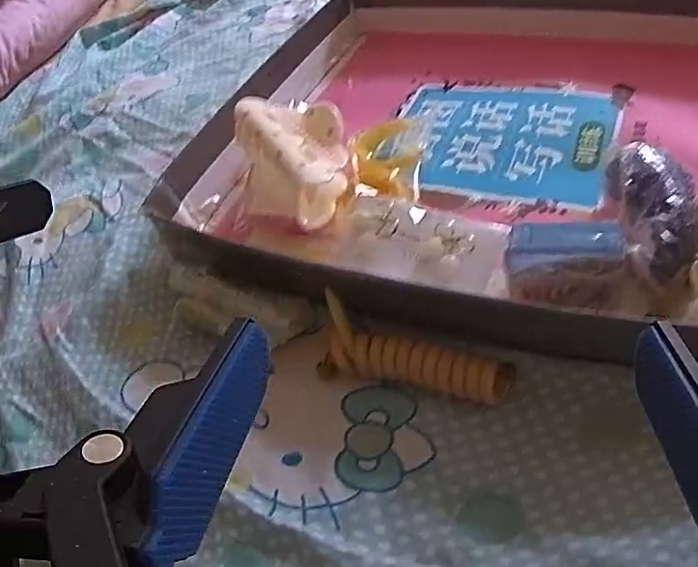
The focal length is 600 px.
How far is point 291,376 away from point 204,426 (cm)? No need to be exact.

15 cm

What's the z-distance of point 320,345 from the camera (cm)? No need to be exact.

It's 25 cm away.

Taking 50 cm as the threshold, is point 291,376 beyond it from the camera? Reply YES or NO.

NO

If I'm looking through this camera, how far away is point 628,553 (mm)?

Estimated at 156 mm.

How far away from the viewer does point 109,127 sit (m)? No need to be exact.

It's about 0.44 m away.

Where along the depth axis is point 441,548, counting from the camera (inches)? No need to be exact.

The depth is 7 in.

